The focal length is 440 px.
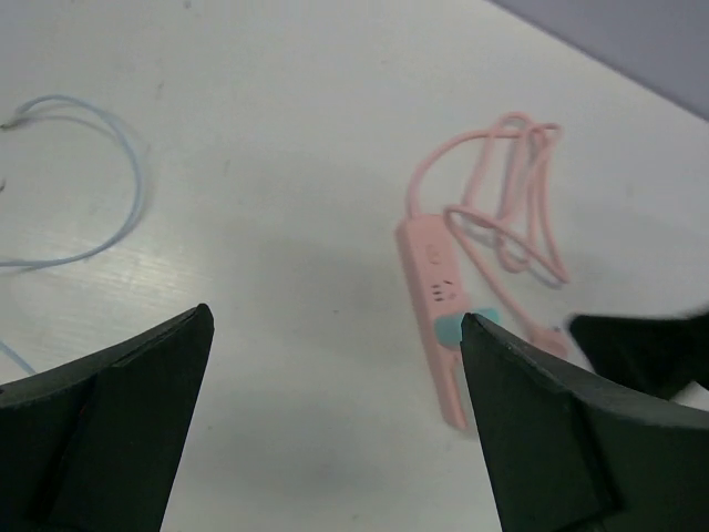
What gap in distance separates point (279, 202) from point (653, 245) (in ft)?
1.603

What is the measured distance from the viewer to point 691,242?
58.8cm

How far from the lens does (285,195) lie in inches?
15.66

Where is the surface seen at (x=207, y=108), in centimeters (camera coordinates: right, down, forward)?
(-13.0, -14.3, 38.5)

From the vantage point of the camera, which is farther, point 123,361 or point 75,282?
point 75,282

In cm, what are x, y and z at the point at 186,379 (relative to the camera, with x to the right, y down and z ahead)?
(-4.9, 3.3, 12.8)

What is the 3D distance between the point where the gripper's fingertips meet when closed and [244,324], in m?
0.238

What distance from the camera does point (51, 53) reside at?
347mm

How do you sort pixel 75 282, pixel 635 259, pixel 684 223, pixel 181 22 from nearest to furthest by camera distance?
1. pixel 75 282
2. pixel 181 22
3. pixel 635 259
4. pixel 684 223

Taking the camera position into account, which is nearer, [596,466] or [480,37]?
[596,466]

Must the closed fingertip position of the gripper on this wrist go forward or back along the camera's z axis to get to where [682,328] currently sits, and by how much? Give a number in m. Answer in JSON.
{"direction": "forward", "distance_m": 0.074}

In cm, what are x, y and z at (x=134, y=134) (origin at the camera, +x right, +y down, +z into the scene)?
(-18.3, -11.2, 36.0)

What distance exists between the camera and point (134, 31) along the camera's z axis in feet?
1.222

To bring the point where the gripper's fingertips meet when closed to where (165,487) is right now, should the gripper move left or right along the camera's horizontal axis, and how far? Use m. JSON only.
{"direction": "left", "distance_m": 0.044}

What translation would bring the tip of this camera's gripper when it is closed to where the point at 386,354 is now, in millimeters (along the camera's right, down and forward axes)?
(37, 63, 260)

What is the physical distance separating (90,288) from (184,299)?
69 millimetres

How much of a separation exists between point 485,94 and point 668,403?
485mm

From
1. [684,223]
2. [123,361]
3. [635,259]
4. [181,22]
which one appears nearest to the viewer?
[123,361]

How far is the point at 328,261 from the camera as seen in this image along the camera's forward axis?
403 millimetres

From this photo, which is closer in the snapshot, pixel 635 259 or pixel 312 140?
pixel 312 140

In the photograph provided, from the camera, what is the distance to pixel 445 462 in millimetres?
414

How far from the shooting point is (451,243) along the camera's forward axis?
0.421 metres

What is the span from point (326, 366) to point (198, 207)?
6.97 inches

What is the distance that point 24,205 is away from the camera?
0.325m

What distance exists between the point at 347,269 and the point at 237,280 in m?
0.101

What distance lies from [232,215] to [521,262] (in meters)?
0.311

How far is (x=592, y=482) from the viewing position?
6.7cm
